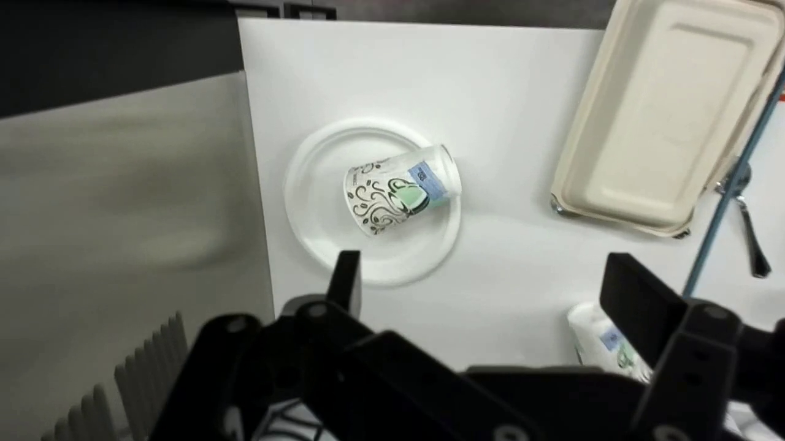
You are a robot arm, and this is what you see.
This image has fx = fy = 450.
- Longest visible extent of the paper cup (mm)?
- 136 mm
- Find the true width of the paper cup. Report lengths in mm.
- 77 mm
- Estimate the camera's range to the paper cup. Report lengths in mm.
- 522 mm
